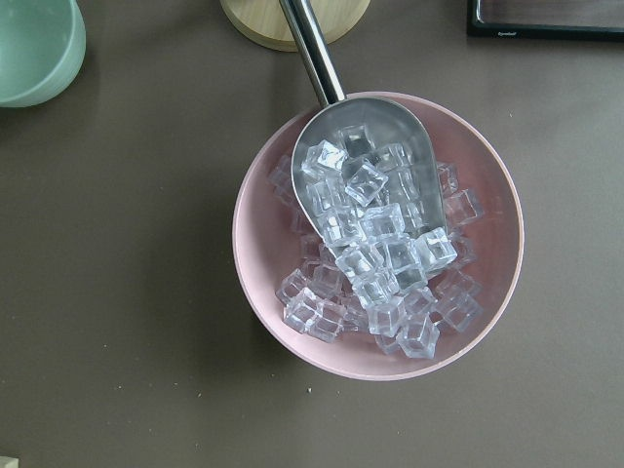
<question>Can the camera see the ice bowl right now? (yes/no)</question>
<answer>Yes</answer>
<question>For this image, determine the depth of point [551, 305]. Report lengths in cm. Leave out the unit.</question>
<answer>39.3</answer>
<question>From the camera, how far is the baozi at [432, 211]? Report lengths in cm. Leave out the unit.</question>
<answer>No baozi visible</answer>
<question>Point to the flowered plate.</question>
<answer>Not in the image</answer>
